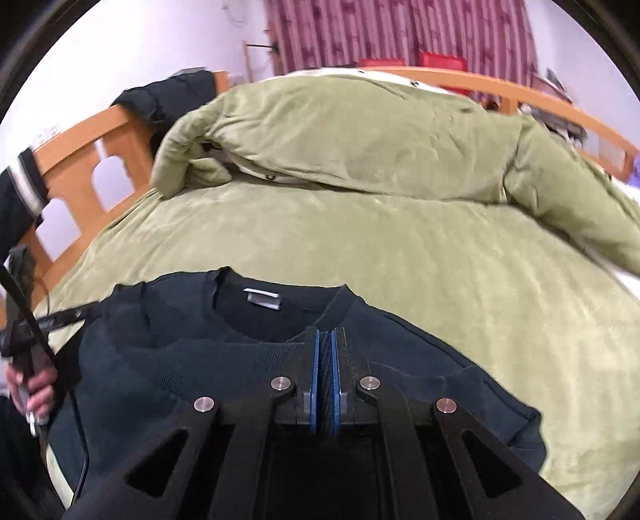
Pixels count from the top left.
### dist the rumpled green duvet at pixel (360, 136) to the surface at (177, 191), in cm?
55.1

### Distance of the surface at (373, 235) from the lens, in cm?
32.8

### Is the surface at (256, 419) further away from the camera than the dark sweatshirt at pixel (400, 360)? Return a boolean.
False

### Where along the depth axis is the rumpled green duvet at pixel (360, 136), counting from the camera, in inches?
16.8

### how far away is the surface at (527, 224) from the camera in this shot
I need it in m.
0.306

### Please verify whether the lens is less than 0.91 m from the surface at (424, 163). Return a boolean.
True

